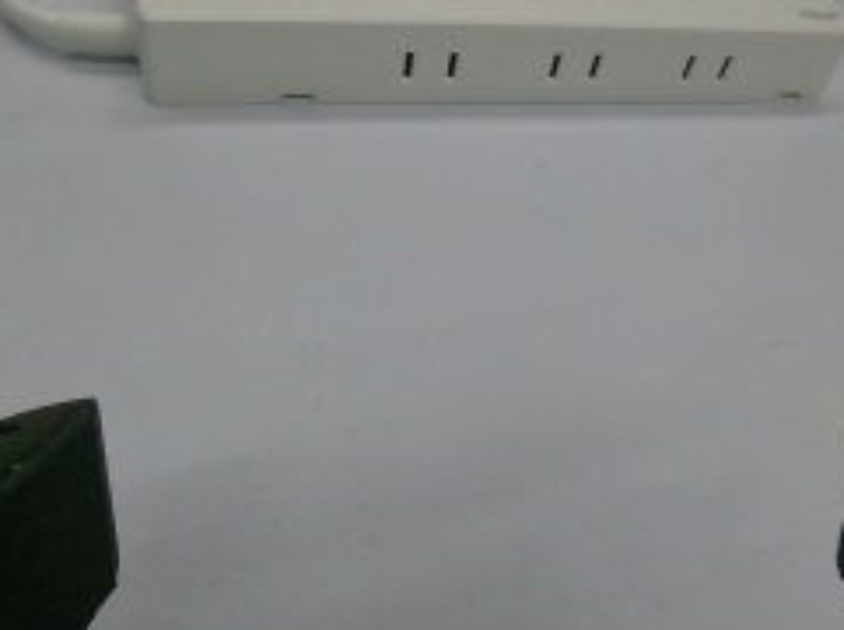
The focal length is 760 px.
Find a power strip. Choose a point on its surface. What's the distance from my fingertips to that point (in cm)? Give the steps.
Where the fingertips would meet: pixel (495, 434), depth ≈ 11.2 cm
Power strip: pixel (481, 50), depth ≈ 21.3 cm
Ahead = object depth − fingertip depth = 21.3 − 11.2 = 10.1 cm
Right of the fingertips ≈ 0.5 cm
Down from the fingertips ≈ -10.6 cm
Straight-line distance = √(ahead² + right² + down²) = √(10.1² + 0.5² + (-10.6)²) = 14.6 cm
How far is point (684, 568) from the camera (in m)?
0.146
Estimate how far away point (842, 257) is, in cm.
20.7
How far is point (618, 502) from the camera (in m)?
0.153
